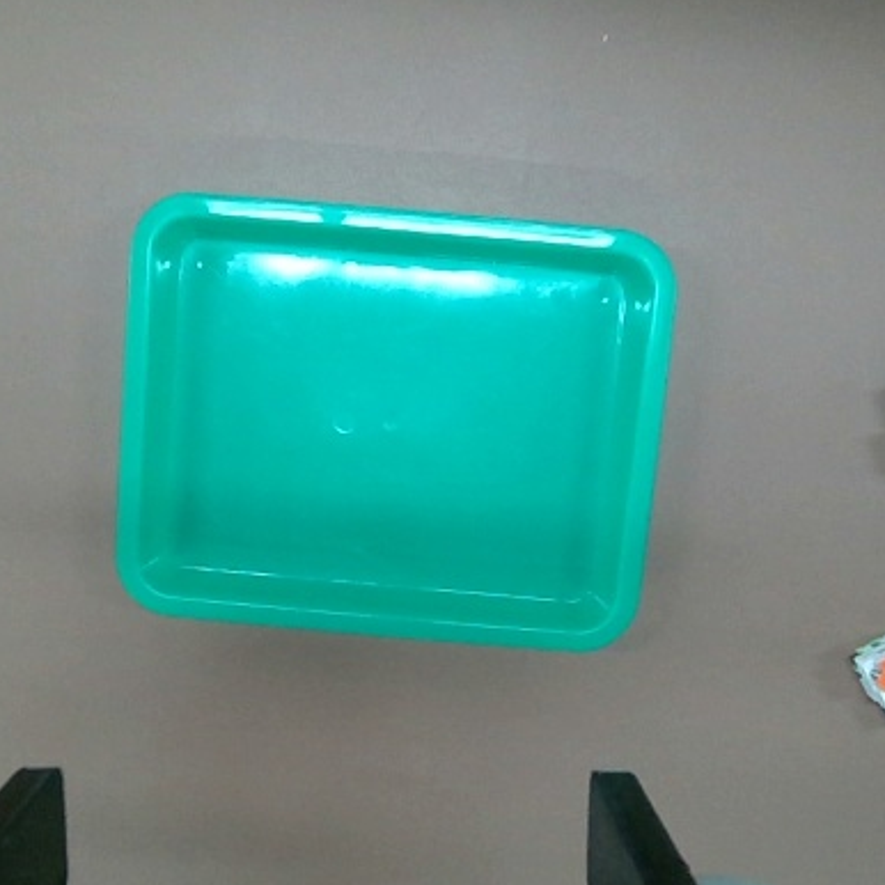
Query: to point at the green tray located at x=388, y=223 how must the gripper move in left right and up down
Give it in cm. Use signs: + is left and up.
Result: -1.1, 16.8
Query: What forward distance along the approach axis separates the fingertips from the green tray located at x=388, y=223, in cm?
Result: 38.3
